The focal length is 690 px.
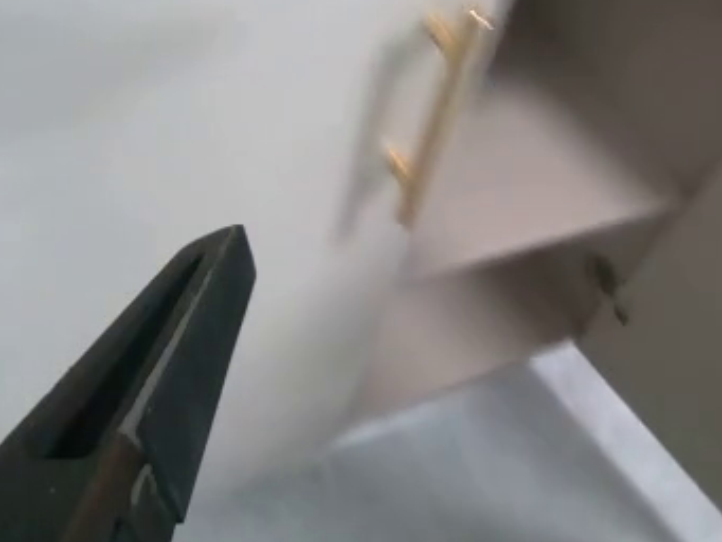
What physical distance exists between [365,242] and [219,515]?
51.8 centimetres

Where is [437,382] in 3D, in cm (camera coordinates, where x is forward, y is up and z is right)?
(85.6, -13.8, 9.7)

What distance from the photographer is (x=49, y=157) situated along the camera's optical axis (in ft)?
0.895

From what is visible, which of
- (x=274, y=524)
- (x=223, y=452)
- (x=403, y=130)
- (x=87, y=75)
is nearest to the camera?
(x=87, y=75)

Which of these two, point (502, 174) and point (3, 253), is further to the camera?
point (502, 174)

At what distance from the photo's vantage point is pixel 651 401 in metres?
0.852

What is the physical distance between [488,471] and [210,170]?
71.7 centimetres

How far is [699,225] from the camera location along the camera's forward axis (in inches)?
27.65

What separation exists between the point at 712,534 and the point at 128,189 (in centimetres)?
97.7

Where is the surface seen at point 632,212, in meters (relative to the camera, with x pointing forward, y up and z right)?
(0.691, 0.061, 0.284)

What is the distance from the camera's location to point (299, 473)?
0.869 meters

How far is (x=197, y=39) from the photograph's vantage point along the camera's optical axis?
0.255m

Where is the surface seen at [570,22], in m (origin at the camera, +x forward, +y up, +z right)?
(0.814, 0.304, 0.255)

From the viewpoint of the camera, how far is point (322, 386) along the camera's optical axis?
24.87 inches

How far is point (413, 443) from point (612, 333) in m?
0.301

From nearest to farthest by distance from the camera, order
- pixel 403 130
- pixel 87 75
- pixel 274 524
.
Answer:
pixel 87 75
pixel 403 130
pixel 274 524

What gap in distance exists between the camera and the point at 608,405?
1.009m

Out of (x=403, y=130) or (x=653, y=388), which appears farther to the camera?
(x=653, y=388)

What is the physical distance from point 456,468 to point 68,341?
64.0cm

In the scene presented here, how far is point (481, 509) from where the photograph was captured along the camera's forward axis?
88.5 cm

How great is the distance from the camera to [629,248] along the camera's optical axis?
804mm

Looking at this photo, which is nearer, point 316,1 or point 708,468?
point 316,1

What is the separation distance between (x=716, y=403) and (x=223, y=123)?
2.283ft
